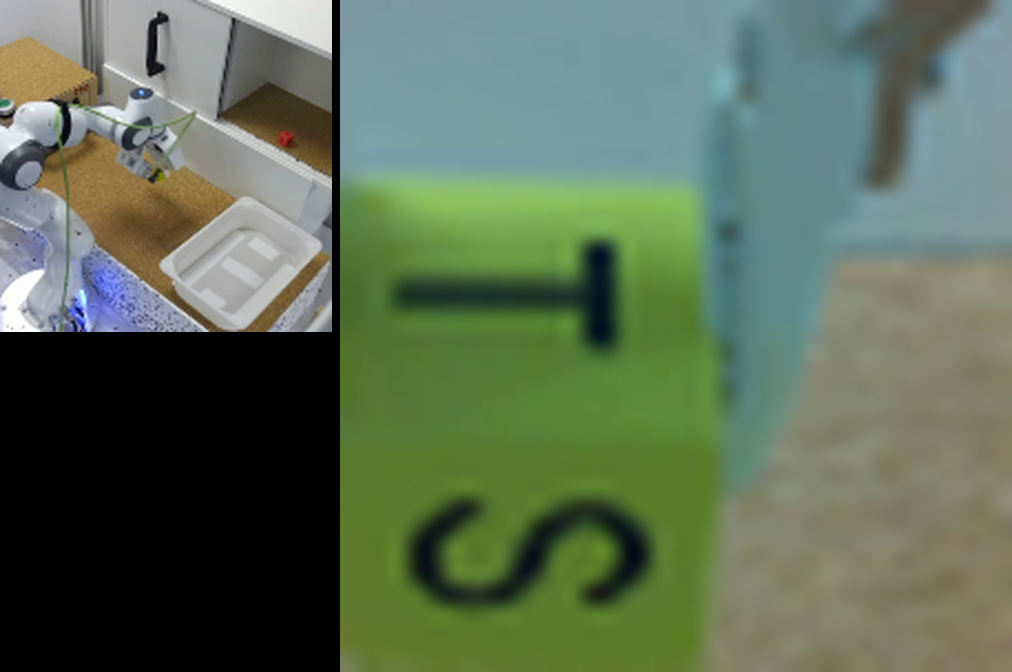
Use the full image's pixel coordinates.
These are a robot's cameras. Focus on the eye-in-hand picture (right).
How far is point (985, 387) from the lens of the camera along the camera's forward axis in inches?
14.47

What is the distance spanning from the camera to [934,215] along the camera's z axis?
399 mm

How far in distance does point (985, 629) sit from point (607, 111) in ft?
0.453

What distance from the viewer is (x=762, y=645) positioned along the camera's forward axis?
31.0 centimetres

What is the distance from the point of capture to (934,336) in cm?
37.8

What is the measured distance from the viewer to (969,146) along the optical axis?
390mm

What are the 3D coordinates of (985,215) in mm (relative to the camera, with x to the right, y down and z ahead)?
(67, -26, 400)

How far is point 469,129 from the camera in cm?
38.6

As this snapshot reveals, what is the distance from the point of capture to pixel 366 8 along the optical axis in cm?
37.0

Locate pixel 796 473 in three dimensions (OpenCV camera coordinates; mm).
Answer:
(23, 26, 343)

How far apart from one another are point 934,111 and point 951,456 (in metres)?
0.078

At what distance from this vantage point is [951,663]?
0.310m

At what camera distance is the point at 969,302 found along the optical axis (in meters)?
0.389

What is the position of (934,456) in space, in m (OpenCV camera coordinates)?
(0.049, 0.023, 0.350)
